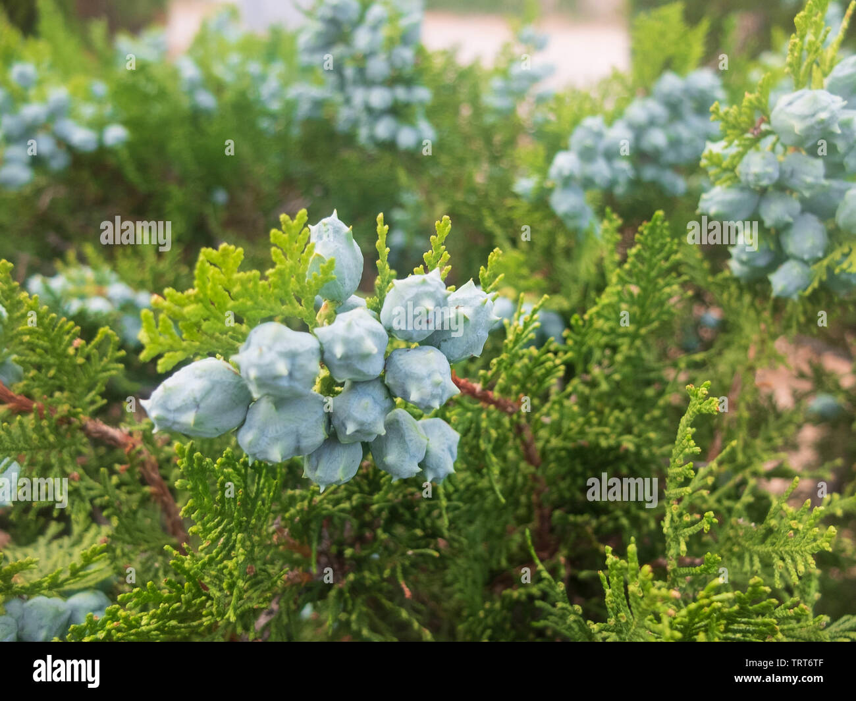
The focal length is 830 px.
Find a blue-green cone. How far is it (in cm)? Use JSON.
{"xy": [199, 399], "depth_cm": 14.0}
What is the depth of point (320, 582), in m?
0.189
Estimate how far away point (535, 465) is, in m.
0.203
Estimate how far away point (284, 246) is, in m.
0.141
